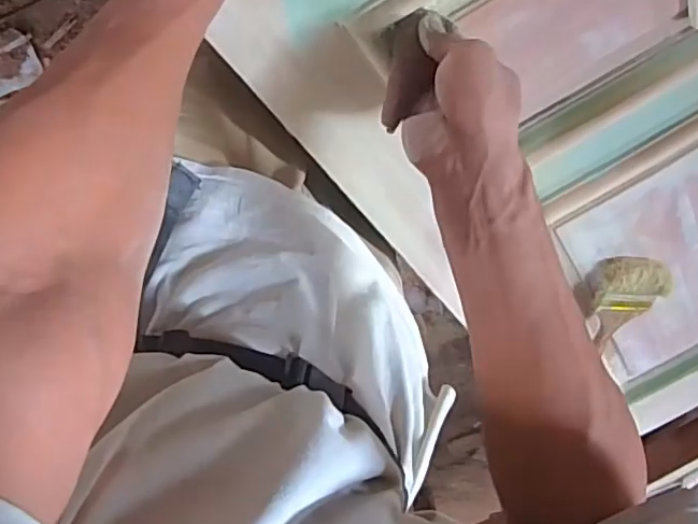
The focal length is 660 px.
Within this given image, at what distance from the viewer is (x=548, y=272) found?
40.3 cm

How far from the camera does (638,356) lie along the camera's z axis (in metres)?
0.900

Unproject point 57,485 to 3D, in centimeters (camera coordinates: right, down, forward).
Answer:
(-9.5, 7.5, 19.5)

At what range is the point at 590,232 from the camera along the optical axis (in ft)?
2.278

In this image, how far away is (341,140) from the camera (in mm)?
550

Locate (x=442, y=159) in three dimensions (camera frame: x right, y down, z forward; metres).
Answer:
(0.059, -0.065, 0.414)

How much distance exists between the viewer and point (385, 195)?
1.930 feet

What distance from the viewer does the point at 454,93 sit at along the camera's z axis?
0.409 m

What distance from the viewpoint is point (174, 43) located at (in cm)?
32.2

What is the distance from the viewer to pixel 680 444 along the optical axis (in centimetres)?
126.9

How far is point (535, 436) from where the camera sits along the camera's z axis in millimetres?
379

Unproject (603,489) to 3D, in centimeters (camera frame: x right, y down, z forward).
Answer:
(15.3, 14.0, 36.3)
